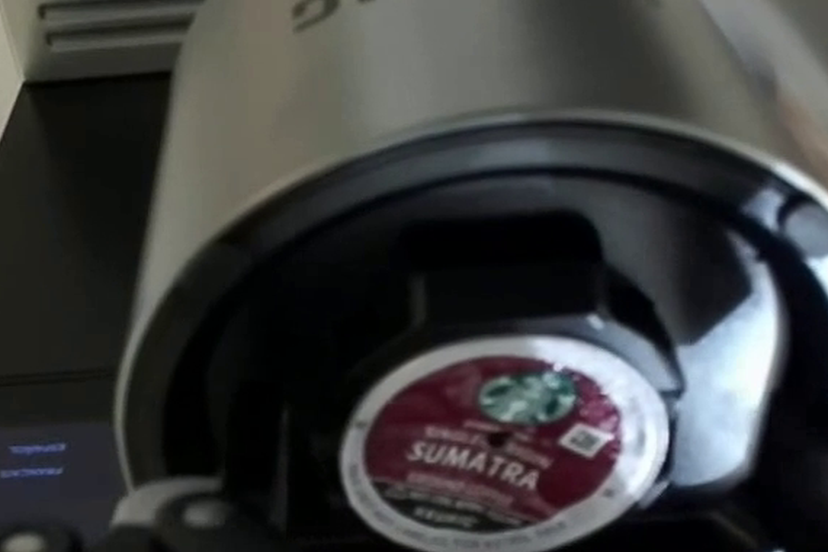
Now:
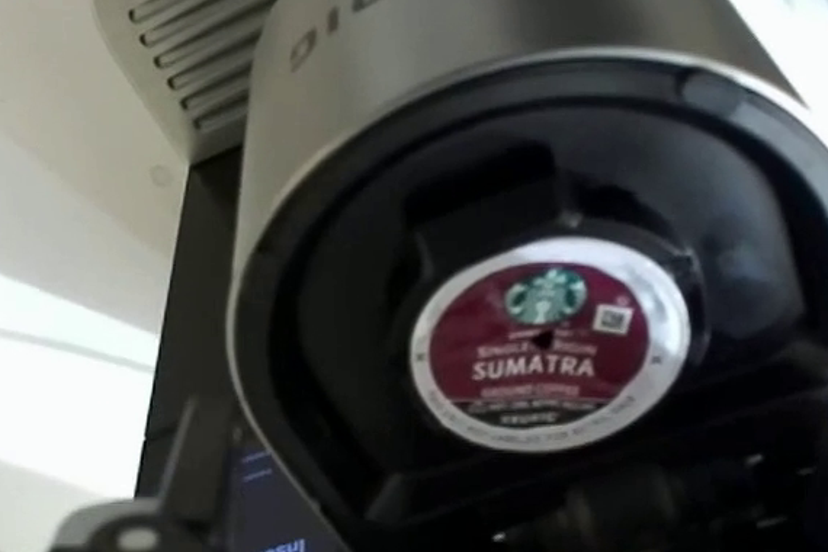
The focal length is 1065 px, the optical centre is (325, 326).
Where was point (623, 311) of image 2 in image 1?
[601, 435]
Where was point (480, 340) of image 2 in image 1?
[432, 420]
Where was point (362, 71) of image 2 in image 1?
[415, 65]
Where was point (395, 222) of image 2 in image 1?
[388, 257]
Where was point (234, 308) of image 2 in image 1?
[160, 302]
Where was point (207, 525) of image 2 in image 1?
on the gripper
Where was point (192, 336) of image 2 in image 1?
out of view
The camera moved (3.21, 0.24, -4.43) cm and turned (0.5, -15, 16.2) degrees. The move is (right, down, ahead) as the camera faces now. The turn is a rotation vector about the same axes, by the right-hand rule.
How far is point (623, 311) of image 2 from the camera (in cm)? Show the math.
Same point in image 1: (601, 435)
Lens distortion: small
Corrected for the turn = (601, 435) rotated by (-0.5, 15, -16.2) degrees = (949, 324)
Shift in x = 949 - 623 = 326 px
Pixels from centre = 949 - 325 = 624 px
Depth = (focal length · move right - pixels from centre · move ahead) / shift = (1065 · 3.21 - 624 · (-4.43)) / 326 = (3418.65 - (-2764.32)) / 326 = 6182.97 / 326 = 19.0 cm
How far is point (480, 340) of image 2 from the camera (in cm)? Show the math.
Same point in image 1: (432, 420)
Lens distortion: small
Corrected for the turn = (432, 420) rotated by (-0.5, 15, -16.2) degrees = (750, 359)
Shift in x = 750 - 480 = 270 px
Pixels from centre = 750 - 325 = 425 px
Depth = (focal length · move right - pixels from centre · move ahead) / shift = (1065 · 3.21 - 425 · (-4.43)) / 270 = (3418.65 - (-1882.75)) / 270 = 5301.4 / 270 = 19.6 cm
